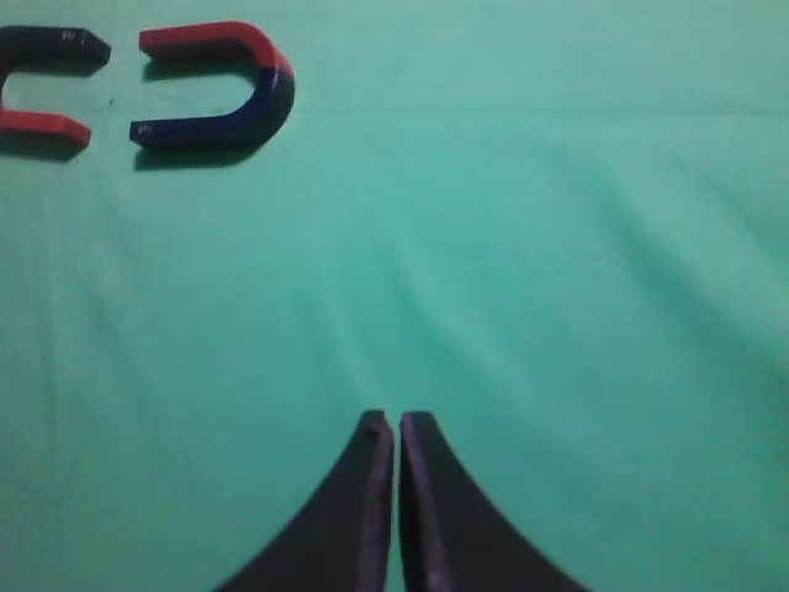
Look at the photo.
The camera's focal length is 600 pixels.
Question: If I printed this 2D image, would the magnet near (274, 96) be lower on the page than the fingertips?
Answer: No

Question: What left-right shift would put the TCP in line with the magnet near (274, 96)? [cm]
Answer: Left: 5.5 cm

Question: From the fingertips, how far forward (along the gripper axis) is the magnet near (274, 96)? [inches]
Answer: 8.5 in

